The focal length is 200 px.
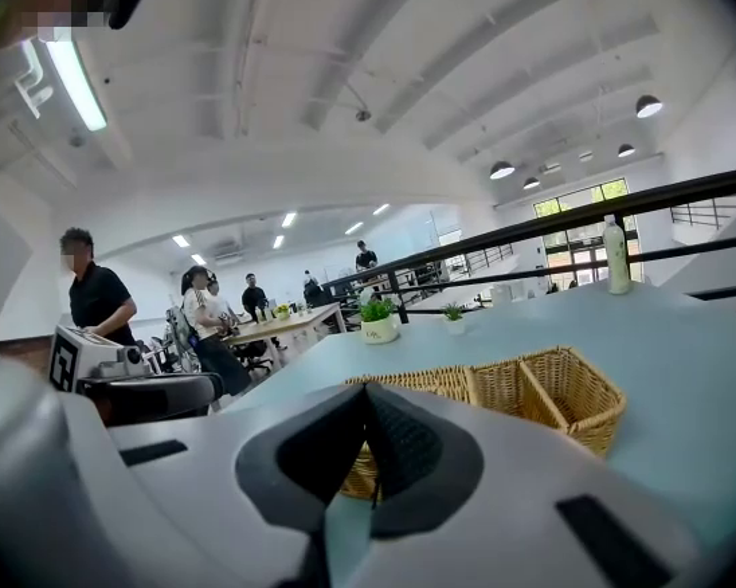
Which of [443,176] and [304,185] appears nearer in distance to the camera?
[304,185]

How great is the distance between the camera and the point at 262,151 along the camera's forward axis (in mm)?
2353

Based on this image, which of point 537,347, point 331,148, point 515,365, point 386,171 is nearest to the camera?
point 515,365

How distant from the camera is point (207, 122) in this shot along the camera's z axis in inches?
65.97

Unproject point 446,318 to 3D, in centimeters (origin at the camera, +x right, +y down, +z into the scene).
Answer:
(21.9, 7.1, 54.5)

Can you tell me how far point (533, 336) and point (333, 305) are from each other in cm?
197.0

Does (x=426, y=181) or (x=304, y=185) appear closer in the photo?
(x=304, y=185)

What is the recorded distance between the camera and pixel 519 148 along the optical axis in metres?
3.75

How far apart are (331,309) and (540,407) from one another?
2040 millimetres

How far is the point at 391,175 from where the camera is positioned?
3.58 m

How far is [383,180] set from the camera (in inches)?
136.97

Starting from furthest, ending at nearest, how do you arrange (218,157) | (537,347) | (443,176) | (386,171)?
(443,176)
(386,171)
(218,157)
(537,347)

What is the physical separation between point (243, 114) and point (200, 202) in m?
1.26

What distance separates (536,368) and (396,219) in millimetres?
6350

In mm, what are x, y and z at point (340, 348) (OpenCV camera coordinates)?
(-99, 197, 721)

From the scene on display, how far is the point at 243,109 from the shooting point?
1.73m

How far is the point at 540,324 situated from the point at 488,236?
2.011ft

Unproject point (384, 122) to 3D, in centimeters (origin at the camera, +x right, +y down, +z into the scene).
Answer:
(31.2, -322.6, 310.4)

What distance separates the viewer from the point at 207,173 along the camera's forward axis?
79.03 inches

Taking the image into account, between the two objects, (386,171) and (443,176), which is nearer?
(386,171)

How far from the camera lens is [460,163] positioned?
470.3 cm

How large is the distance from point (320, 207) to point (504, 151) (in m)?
4.97

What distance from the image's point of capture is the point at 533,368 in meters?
0.20
